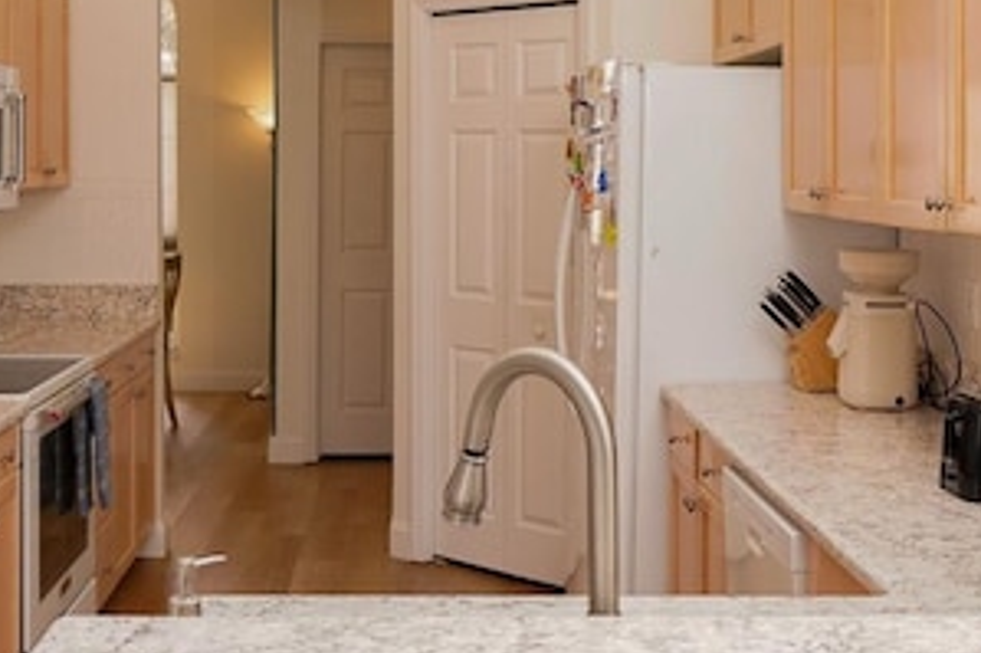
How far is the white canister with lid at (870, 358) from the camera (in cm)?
398.2
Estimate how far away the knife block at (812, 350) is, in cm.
426.2
